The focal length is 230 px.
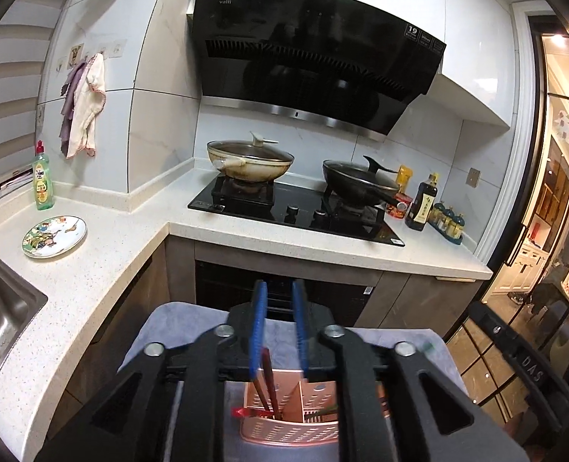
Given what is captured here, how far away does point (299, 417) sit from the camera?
196mm

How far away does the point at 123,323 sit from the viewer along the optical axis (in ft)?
1.28

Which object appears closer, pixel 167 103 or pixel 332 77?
pixel 167 103

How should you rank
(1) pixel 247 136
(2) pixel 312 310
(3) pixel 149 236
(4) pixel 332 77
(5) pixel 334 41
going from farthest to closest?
(1) pixel 247 136 → (4) pixel 332 77 → (5) pixel 334 41 → (3) pixel 149 236 → (2) pixel 312 310

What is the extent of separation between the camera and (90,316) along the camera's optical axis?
0.852ft

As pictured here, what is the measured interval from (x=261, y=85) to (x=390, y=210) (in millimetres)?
828

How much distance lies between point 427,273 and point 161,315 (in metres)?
0.80

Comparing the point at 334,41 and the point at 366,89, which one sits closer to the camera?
the point at 334,41

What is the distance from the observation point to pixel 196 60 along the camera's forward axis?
717mm

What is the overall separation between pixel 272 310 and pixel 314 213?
0.35 metres

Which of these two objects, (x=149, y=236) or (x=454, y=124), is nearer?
(x=149, y=236)

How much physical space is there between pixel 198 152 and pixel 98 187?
23.85 inches

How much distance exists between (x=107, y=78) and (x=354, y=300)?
1046mm

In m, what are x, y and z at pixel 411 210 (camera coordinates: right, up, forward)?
(0.599, 0.094, 0.977)

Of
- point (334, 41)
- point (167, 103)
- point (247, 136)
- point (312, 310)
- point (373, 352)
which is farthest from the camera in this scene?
point (247, 136)

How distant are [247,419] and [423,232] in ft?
3.49

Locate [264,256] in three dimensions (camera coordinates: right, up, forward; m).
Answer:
(-0.057, -0.072, 0.651)

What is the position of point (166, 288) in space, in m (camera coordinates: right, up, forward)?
(-0.388, -0.194, 0.682)

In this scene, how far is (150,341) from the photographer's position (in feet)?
1.10

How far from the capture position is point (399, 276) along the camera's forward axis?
708 mm

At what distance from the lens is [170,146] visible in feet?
2.54

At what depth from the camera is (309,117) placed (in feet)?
3.10

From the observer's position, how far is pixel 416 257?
709mm
